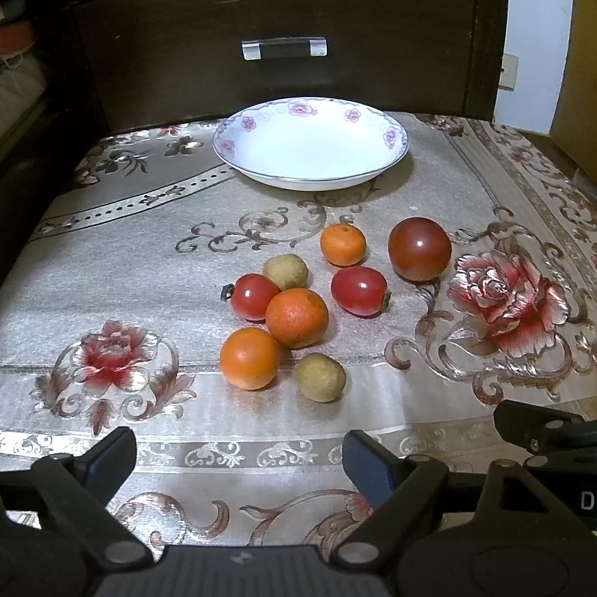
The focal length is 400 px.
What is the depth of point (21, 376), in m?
0.233
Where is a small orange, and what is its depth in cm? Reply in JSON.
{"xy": [343, 244], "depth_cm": 24.9}
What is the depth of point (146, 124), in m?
0.420
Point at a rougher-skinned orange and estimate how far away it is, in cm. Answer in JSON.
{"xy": [296, 317], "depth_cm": 20.7}
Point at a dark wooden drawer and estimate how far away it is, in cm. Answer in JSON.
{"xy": [184, 53], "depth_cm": 34.8}
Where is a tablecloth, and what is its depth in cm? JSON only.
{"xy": [142, 303], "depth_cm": 26.1}
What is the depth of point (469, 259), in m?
0.250
